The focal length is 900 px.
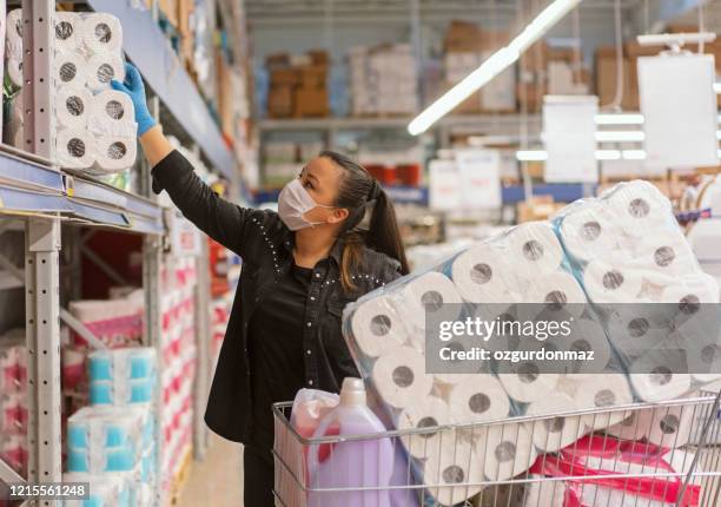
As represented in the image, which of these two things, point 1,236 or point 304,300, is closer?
point 304,300

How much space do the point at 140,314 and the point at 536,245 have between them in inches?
116

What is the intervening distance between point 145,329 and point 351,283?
5.73ft

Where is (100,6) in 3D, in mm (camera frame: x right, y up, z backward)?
(-809, 769, -2807)

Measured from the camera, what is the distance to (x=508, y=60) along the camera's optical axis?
20.1 feet

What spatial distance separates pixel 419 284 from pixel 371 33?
51.7 ft

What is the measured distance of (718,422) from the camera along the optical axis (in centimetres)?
195

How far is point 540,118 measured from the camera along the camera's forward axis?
15211 mm

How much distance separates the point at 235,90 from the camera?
30.7 feet

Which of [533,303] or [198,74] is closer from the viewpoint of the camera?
[533,303]

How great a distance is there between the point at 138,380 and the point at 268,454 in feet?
3.13

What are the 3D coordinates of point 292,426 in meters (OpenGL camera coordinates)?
(-0.14, -0.36, -1.87)

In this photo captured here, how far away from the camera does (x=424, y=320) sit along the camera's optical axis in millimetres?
1813

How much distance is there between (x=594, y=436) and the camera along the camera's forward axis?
1841 mm

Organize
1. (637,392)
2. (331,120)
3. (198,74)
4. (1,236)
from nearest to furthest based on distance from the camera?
(637,392) → (1,236) → (198,74) → (331,120)

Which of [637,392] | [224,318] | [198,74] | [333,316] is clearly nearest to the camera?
[637,392]

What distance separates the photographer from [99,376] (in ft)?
11.2

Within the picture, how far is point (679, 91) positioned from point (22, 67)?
10.9ft

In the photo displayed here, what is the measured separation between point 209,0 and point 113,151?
4.44 metres

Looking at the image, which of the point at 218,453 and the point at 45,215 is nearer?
the point at 45,215

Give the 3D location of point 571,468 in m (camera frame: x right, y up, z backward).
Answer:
(0.42, -0.43, -1.80)

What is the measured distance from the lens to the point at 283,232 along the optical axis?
112 inches

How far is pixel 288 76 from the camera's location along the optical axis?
15.4 meters
